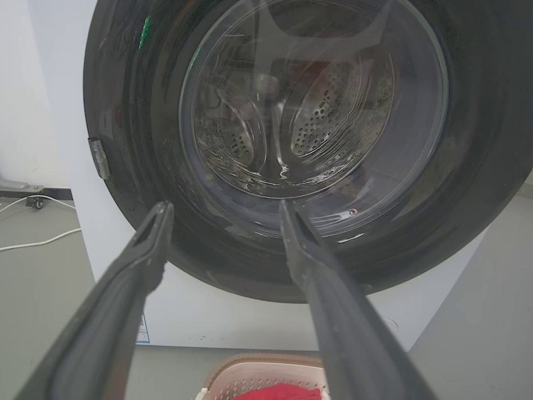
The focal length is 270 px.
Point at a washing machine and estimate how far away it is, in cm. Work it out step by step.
Pixel: (363, 109)
Edge pixels: (69, 175), (527, 175)
Apparent span = 527 − 69 = 458 px
Actual span ≈ 55.4 cm
Depth = focal length × actual span ÷ apparent span = 270 × 55.4 ÷ 458 = 32.7 cm
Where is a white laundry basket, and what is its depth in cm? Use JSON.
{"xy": [254, 371], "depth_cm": 41.7}
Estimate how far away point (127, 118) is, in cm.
29.7
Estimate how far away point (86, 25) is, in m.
0.274
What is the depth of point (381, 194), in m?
0.381
